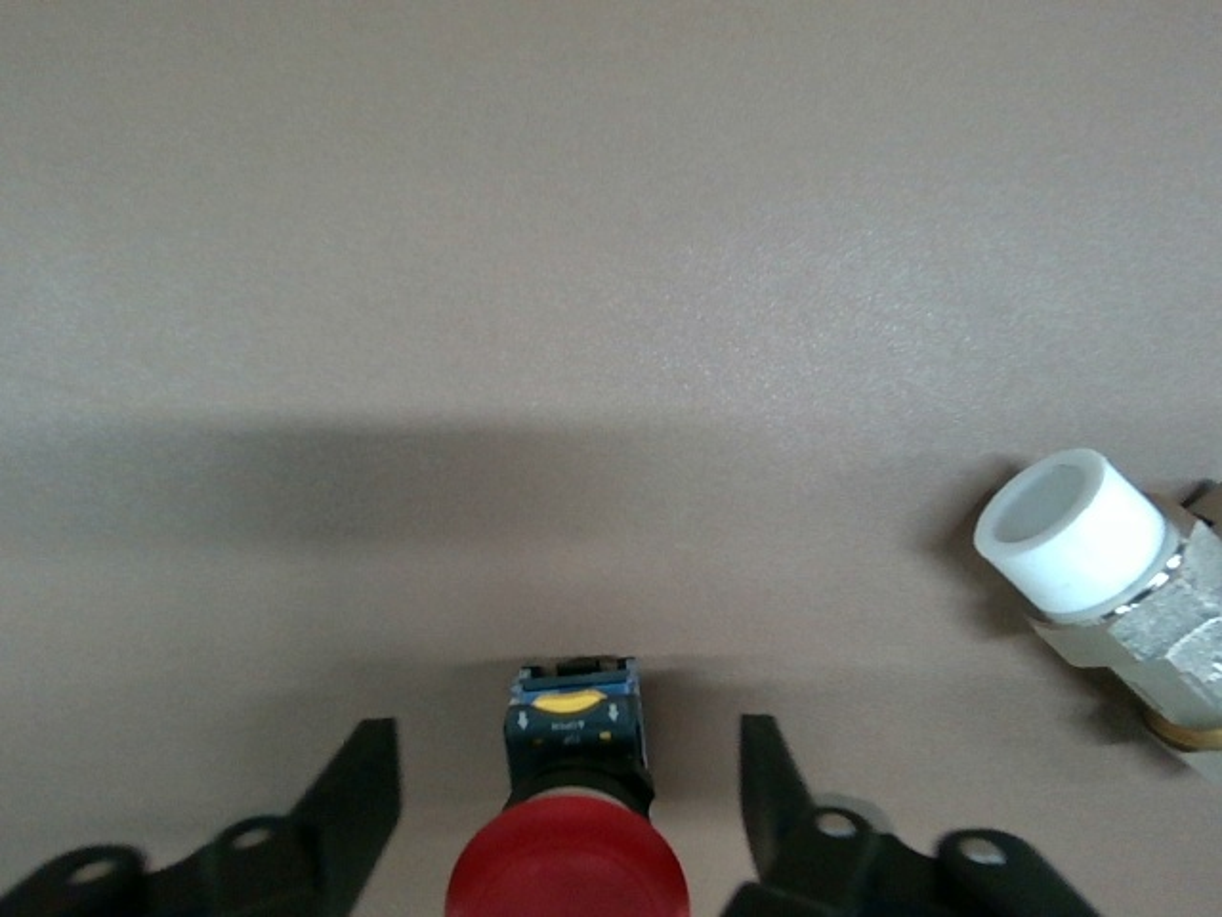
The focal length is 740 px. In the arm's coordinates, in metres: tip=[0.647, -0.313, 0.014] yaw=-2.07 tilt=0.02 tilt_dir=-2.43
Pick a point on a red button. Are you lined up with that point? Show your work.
Red button: at (568, 864)
Going straight down, the gripper lands at: (570, 746)
Offset right in the image ~ 0.002 m
Offset up in the image ~ 0.008 m (measured parallel to the ground, though from here the point appears below the landing spot)
Image right, in the arm's axes = (cos(yaw), sin(yaw)) = (cos(-2.07), sin(-2.07)) = (-0.479, -0.878)
Image up, in the arm's axes = (-sin(yaw), cos(yaw)) = (0.878, -0.479)
Move = offset right * image right + offset up * image up = 0.002 * (-0.479, -0.878) + 0.008 * (0.878, -0.479) = (0.006, -0.006) m
New position = tip + move = (0.647, -0.313) + (0.006, -0.006) = (0.653, -0.319) m
Distance to move = sqrt(0.006**2 + (-0.006)**2) = 0.008 m
Lined up (within 0.02 m)? 0.008 < 0.02, so yes
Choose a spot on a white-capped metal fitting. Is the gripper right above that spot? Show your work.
White-capped metal fitting: at (1089, 545)
Going straight down, the gripper lands at: (570, 746)
Offset right in the image ~ 0.108 m
Offset up in the image ~ 0.045 m
Image right, in the arm's axes = (cos(yaw), sin(yaw)) = (cos(-2.07), sin(-2.07)) = (-0.479, -0.878)
Image up, in the arm's axes = (-sin(yaw), cos(yaw)) = (0.878, -0.479)
Move = offset right * image right + offset up * image up = 0.108 * (-0.479, -0.878) + 0.045 * (0.878, -0.479) = (-0.012, -0.116) m
New position = tip + move = (0.647, -0.313) + (-0.012, -0.116) = (0.635, -0.429) m
Distance to move = sqrt((-0.012)**2 + (-0.116)**2) = 0.117 m
Lined up (within 0.02 m)? 0.117 >= 0.02, so no
